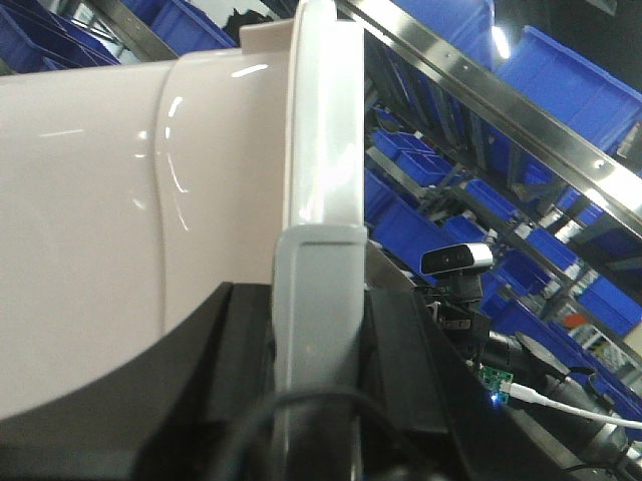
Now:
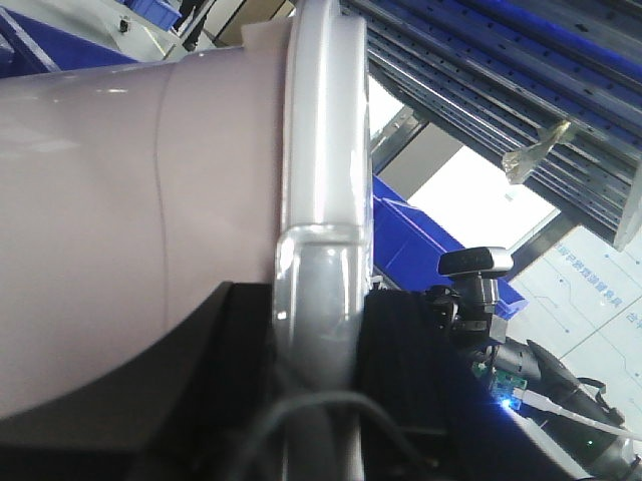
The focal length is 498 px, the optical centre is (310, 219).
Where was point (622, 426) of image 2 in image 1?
[610, 413]
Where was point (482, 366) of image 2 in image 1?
[469, 363]
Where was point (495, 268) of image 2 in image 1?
[475, 264]
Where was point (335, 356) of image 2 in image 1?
moved
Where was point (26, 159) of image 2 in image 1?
out of view
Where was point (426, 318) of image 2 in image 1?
on the gripper
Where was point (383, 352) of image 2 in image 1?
on the gripper
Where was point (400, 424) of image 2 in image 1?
on the gripper
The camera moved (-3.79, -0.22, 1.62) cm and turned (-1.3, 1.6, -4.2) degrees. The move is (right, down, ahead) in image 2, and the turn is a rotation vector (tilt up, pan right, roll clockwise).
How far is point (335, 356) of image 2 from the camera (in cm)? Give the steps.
Same point in image 1: it moved, so can't triangulate
Estimated depth ≈ 9.7 cm
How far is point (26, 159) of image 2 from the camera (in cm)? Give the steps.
Same point in image 1: out of view, so can't triangulate
Estimated depth ≈ 12.6 cm
